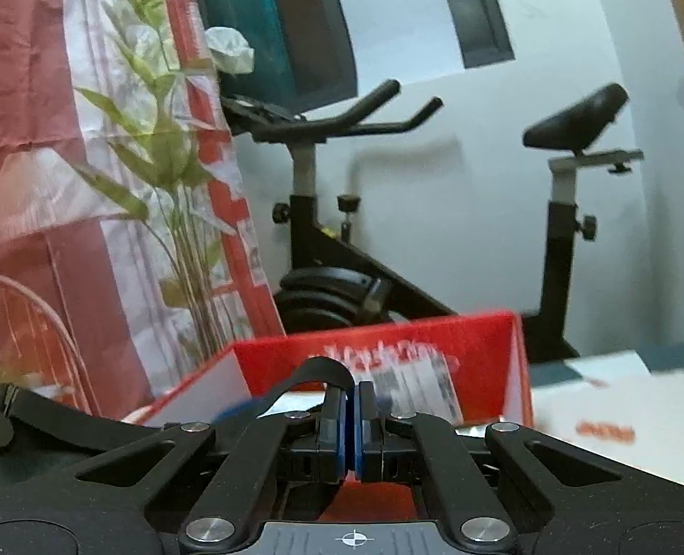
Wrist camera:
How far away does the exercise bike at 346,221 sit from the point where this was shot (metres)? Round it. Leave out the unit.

1.06

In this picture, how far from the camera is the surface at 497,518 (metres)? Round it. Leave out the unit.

0.06

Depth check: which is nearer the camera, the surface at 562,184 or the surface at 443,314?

surface at 562,184

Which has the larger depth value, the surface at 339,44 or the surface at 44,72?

surface at 339,44

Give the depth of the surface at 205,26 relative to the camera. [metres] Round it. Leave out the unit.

1.55

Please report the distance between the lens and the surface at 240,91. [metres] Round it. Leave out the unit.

1.48

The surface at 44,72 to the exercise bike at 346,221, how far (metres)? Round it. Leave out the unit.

0.71

